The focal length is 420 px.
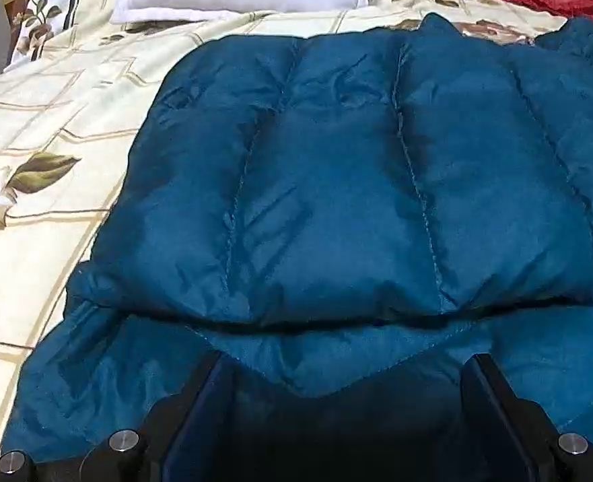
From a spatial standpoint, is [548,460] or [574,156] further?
[574,156]

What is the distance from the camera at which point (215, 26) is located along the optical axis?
46.7cm

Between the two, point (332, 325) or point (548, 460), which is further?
point (332, 325)

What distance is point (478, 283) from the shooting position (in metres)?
0.112

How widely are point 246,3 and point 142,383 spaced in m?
0.577

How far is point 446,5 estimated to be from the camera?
645 millimetres

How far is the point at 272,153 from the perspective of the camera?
160 millimetres

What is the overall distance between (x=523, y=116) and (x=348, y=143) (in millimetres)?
79

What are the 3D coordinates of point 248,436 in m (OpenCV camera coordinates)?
(-0.015, 0.054, 0.106)

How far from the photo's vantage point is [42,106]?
39.4 cm

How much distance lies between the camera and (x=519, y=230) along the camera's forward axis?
0.117m

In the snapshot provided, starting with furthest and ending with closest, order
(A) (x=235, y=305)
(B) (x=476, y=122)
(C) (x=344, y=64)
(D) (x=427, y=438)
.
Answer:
1. (C) (x=344, y=64)
2. (B) (x=476, y=122)
3. (A) (x=235, y=305)
4. (D) (x=427, y=438)

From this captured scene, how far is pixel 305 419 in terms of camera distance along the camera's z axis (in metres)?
0.108

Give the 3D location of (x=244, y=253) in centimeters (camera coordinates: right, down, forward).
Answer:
(-1.6, 0.4, 13.1)

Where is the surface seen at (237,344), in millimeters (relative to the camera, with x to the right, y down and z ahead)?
(-19, 32, 127)

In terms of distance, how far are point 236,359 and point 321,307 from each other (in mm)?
31

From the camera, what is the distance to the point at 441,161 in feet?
0.466

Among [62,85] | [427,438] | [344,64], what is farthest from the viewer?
[62,85]

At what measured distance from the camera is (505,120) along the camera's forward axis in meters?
0.153

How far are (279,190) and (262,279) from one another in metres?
0.035

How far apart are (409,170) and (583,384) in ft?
0.307

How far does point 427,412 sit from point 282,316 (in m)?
0.051

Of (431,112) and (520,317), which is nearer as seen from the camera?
(520,317)
